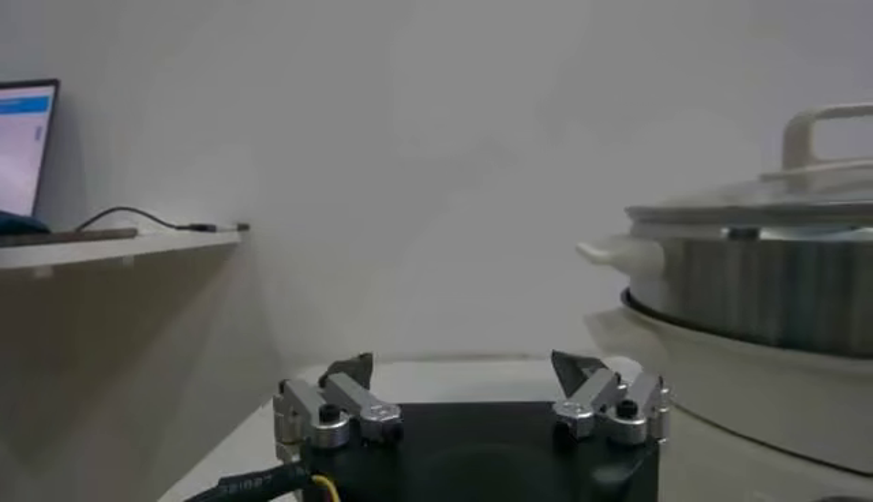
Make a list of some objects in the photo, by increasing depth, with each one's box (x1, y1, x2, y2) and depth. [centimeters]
- white electric cooking pot: [577, 104, 873, 475], 23.4 cm
- white wall shelf: [0, 232, 241, 278], 38.2 cm
- laptop: [0, 79, 136, 247], 68.3 cm

